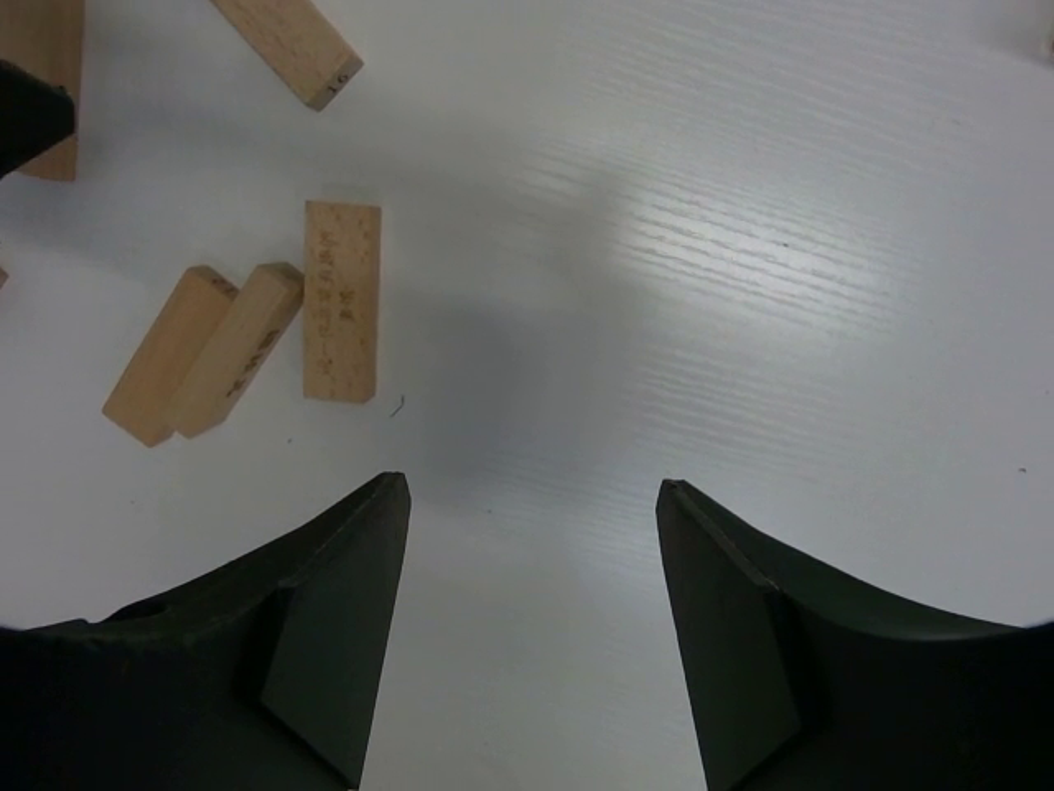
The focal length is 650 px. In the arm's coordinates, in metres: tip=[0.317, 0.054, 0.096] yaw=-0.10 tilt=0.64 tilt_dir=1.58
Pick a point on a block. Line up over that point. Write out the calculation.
Block: at (341, 234)
Where the gripper would land: (553, 396)
Error right in the picture ≈ -0.077 m
Error up in the picture ≈ 0.063 m
Picture right, in the arm's axes = (cos(yaw), sin(yaw)) = (cos(-0.10), sin(-0.10)) = (0.995, -0.100)
Picture up, in the arm's axes = (-sin(yaw), cos(yaw)) = (0.100, 0.995)
Move = error right * picture right + error up * picture up = -0.077 * (0.995, -0.100) + 0.063 * (0.100, 0.995) = (-0.070, 0.070) m
Goal = tip + move = (0.317, 0.054) + (-0.070, 0.070) = (0.247, 0.124) m
Length of the move = sqrt((-0.070)^2 + 0.070^2) = 0.099 m
Lined up to begin with (within 0.02 m)? 0.099 >= 0.02, so no
